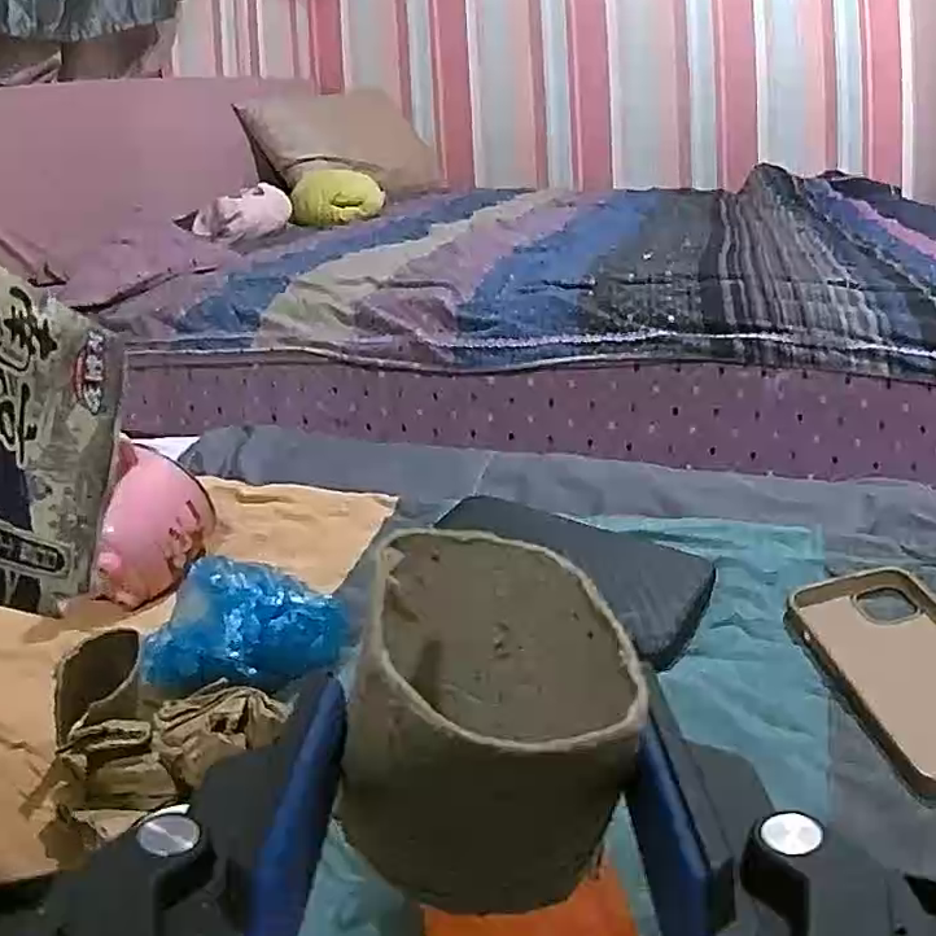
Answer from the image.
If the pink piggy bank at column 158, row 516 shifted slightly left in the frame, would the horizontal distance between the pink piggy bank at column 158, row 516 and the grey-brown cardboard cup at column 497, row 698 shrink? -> No.
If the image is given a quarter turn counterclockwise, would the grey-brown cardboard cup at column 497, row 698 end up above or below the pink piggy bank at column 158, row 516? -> Above.
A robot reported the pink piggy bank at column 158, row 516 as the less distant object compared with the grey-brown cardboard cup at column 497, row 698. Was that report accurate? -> No.
